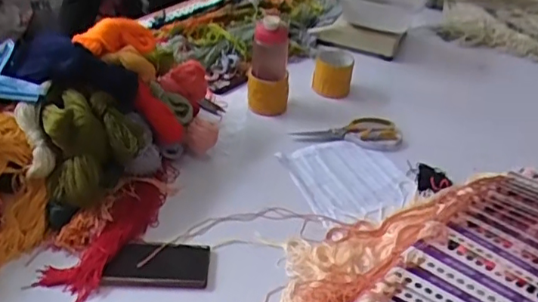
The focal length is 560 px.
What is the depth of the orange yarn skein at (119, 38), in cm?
99.6
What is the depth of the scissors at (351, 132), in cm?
118.7
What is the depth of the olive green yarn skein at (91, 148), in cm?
88.3
